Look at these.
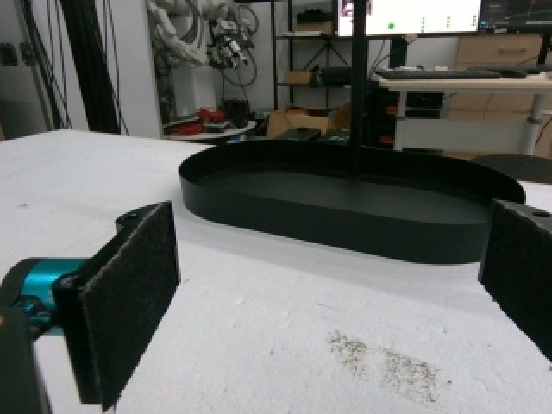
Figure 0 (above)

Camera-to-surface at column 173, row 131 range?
About 256.5 cm.
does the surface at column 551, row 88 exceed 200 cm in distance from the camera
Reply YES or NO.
NO
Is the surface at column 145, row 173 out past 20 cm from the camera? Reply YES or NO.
YES
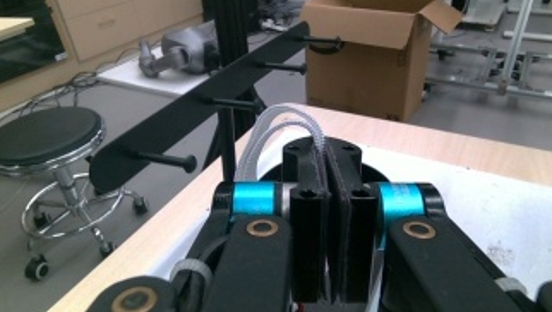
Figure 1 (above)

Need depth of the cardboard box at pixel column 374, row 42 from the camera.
149.9 cm from the camera.
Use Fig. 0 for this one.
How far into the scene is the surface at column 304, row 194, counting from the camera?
That's 35.9 cm.
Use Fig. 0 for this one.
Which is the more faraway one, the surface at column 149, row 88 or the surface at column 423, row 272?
The surface at column 149, row 88 is the farther one.
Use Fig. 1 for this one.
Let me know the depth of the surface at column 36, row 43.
Depth: 227.2 cm.
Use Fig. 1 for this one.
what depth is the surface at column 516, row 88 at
Its depth is about 175.7 cm.
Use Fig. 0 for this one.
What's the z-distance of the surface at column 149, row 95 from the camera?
222.1 cm, roughly.
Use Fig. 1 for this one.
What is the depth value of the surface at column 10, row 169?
96.3 cm, roughly.
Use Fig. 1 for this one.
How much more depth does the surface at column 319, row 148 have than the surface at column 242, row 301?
About 6.8 cm.
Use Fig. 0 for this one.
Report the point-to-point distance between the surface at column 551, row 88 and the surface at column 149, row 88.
approx 195.9 cm
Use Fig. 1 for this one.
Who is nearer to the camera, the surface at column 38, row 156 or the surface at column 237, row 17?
The surface at column 38, row 156 is closest.
